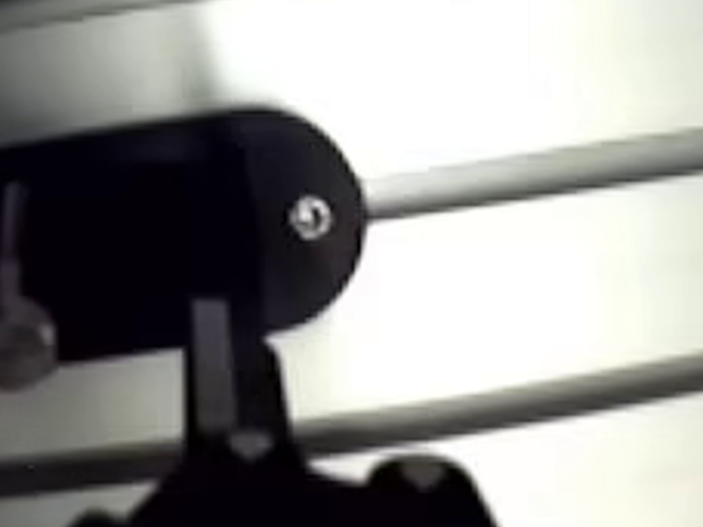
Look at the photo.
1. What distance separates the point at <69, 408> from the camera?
24.6 cm
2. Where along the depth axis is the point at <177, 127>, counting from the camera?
23.1 cm
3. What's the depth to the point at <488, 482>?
26.1 cm
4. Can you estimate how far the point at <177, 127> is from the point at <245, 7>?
2.8 cm
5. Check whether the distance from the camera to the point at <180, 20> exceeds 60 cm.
no
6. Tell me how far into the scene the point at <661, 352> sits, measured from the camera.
25.7 cm
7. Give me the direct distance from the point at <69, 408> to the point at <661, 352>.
13.0 cm
